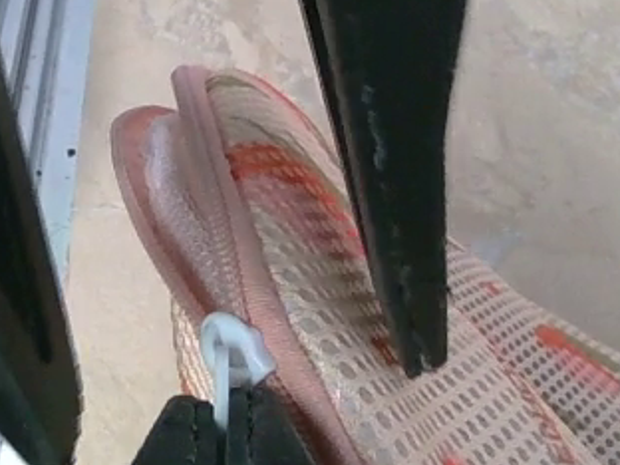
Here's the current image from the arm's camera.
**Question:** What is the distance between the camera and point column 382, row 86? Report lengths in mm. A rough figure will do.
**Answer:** 82

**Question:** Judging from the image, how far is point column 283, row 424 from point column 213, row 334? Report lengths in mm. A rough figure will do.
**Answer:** 18

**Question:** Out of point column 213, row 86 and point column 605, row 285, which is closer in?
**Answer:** point column 213, row 86

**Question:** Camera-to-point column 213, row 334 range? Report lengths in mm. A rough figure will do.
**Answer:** 96

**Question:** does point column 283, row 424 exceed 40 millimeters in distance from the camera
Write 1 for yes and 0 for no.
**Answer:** 1

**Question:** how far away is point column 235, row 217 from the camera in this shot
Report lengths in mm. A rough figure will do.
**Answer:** 108

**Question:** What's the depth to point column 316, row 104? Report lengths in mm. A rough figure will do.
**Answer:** 395

